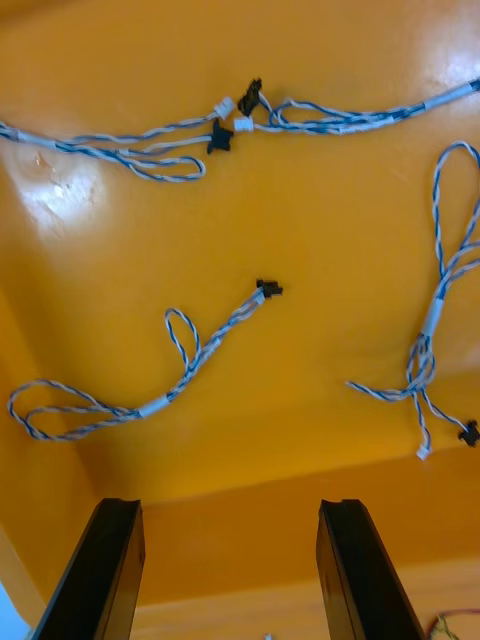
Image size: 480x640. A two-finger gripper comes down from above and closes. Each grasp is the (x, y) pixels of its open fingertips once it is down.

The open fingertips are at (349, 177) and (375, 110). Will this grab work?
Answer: No

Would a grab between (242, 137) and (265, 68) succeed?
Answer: Yes

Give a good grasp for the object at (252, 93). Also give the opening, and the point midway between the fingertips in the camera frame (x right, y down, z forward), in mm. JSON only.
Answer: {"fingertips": [[219, 87], [281, 116]], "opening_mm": 29, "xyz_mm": [8, -94, 170]}

